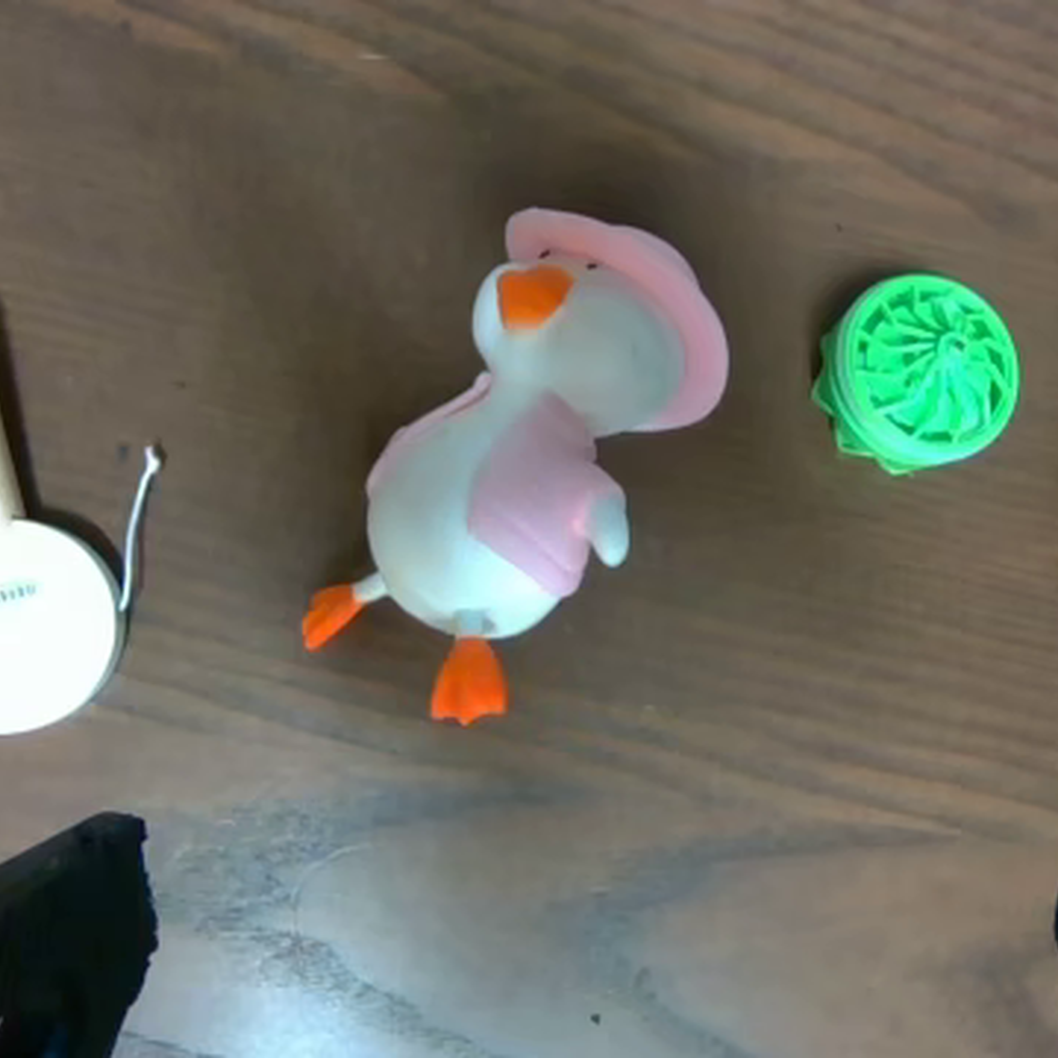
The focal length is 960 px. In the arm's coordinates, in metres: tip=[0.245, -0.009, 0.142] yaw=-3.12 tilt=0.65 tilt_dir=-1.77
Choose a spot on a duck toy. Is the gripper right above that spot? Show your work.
Duck toy: at (498, 504)
Spot straight below the gripper: (490, 763)
Offset right in the image: about -0.004 m
Offset up in the image: about 0.057 m
Image right, in the arm's axes = (cos(yaw), sin(yaw)) = (cos(-3.12), sin(-3.12)) = (-1.000, -0.022)
Image up, in the arm's axes = (-sin(yaw), cos(yaw)) = (0.022, -1.000)
Move = offset right * image right + offset up * image up = -0.004 * (-1.000, -0.022) + 0.057 * (0.022, -1.000) = (0.005, -0.057) m
Goal = tip + move = (0.245, -0.009) + (0.005, -0.057) = (0.250, -0.066) m
Length of the move = sqrt(0.005^2 + (-0.057)^2) = 0.057 m
Lined up (within 0.02 m)? 0.057 >= 0.02, so no
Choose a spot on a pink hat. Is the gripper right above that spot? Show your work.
Pink hat: at (542, 230)
Spot straight below the gripper: (490, 763)
Offset right in the image: about 0.005 m
Offset up in the image: about 0.124 m
Image right, in the arm's axes = (cos(yaw), sin(yaw)) = (cos(-3.12), sin(-3.12)) = (-1.000, -0.022)
Image up, in the arm's axes = (-sin(yaw), cos(yaw)) = (0.022, -1.000)
Move = offset right * image right + offset up * image up = 0.005 * (-1.000, -0.022) + 0.124 * (0.022, -1.000) = (-0.002, -0.124) m
Goal = tip + move = (0.245, -0.009) + (-0.002, -0.124) = (0.243, -0.133) m
Length of the move = sqrt((-0.002)^2 + (-0.124)^2) = 0.124 m
Lined up (within 0.02 m)? 0.124 >= 0.02, so no
